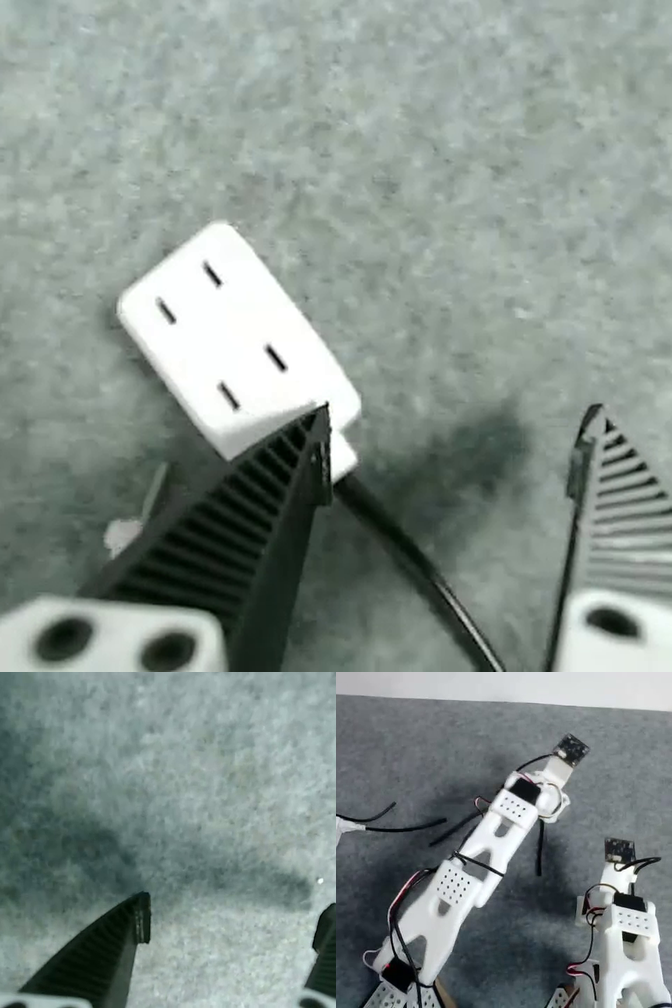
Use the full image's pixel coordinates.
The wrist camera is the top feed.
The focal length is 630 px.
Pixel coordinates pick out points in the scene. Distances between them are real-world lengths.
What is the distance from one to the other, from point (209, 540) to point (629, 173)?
0.115 m

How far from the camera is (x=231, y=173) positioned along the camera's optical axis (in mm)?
152

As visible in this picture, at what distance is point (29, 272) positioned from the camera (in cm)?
15.6

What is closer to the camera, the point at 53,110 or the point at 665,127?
the point at 665,127

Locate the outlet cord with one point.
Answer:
(408,561)

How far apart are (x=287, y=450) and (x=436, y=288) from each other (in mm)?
51

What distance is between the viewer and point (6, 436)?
0.498ft

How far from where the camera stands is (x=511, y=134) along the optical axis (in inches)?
5.63

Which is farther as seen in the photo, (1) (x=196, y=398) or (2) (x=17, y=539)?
(2) (x=17, y=539)

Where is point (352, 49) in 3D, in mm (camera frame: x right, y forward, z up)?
(4, 151, 68)

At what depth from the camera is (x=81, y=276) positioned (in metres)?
0.154

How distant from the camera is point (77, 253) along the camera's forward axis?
6.10 inches

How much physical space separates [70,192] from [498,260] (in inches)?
4.09

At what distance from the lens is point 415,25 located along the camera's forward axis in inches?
5.90

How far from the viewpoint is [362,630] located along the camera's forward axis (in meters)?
0.134

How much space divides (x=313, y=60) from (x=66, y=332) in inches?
3.44

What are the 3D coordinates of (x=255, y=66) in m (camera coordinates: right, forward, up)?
(-0.019, 0.155, 0.065)
